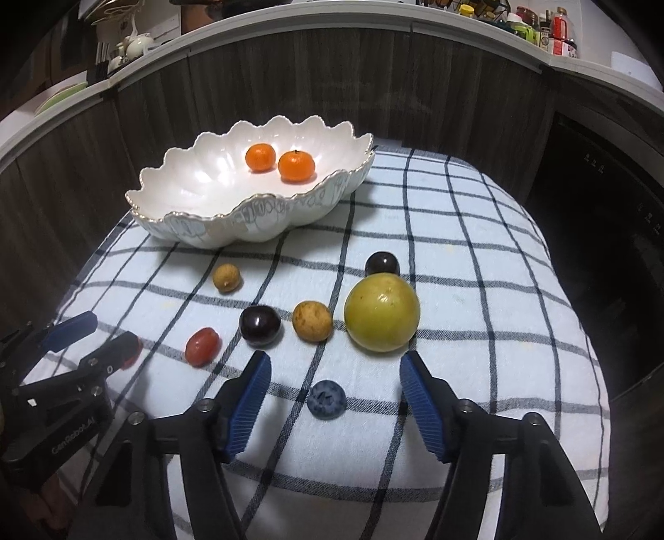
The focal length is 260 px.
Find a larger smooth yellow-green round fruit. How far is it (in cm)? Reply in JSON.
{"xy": [381, 310], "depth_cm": 13.8}
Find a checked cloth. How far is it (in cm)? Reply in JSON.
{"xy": [501, 330], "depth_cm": 16.1}
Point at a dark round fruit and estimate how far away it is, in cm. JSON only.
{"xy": [259, 321], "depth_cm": 15.5}
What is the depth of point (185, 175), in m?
0.291
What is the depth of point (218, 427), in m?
0.065
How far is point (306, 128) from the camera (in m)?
0.326
